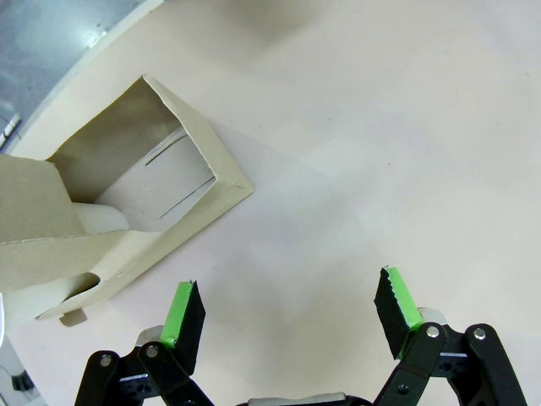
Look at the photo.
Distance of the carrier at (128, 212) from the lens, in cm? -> It's 25.6 cm away.
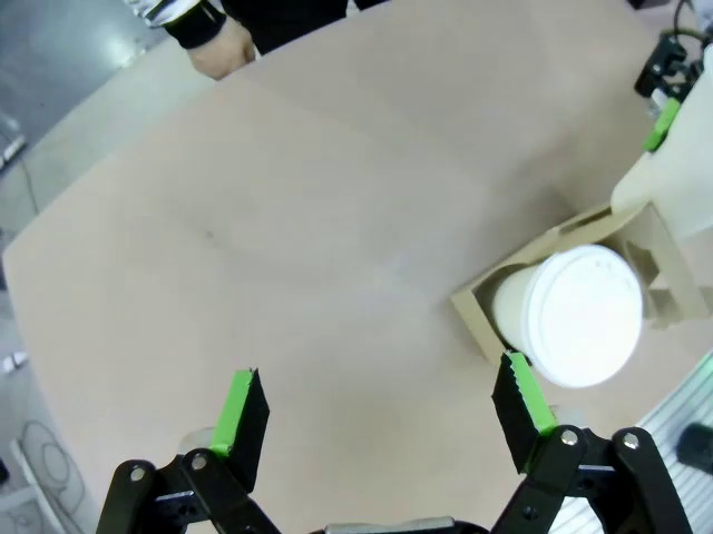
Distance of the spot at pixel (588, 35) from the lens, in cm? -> It's 42.6 cm away.
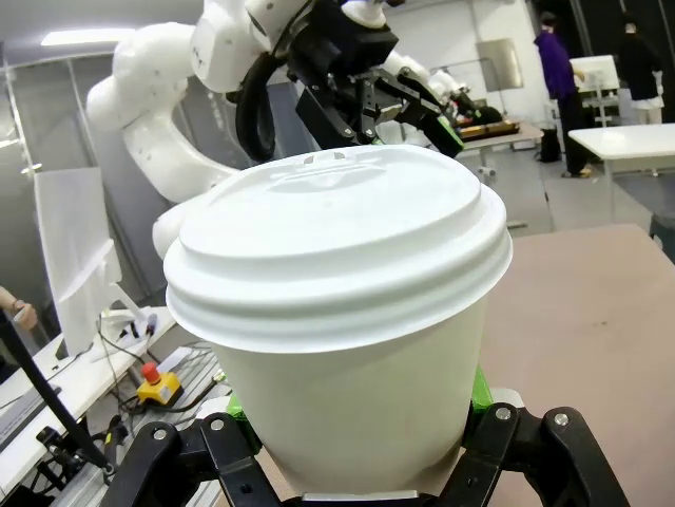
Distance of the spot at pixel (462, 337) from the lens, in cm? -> It's 7.5 cm away.
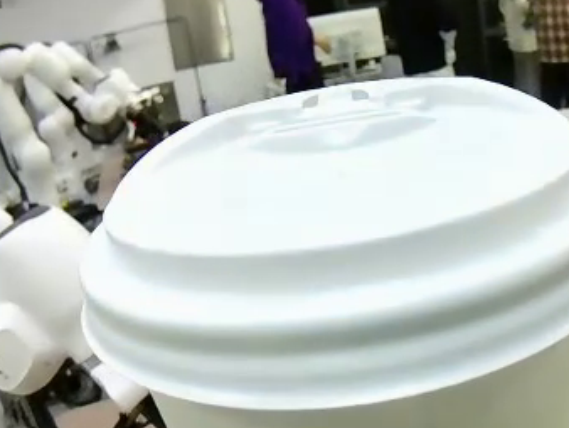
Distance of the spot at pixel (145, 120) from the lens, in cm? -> It's 228.8 cm away.
